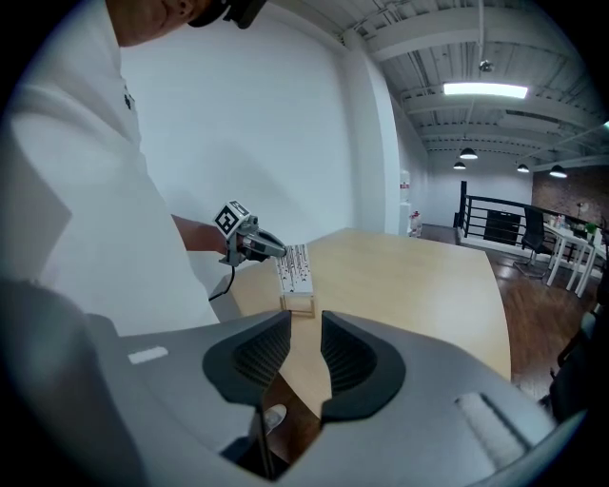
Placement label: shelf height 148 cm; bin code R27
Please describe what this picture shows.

A person in a white shirt stands at a light wooden table, with a hand-held gripper near a white printed card, in a large room with a dark wooden floor and white chairs or tables in the background.

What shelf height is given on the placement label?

148 cm

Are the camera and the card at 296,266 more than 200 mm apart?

Yes

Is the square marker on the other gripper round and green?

No, it is square, black and white.

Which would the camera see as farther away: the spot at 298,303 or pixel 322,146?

Pixel 322,146

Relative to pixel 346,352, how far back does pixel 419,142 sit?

2557 mm

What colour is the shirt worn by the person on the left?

The shirt is white.

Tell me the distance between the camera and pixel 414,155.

2496 mm

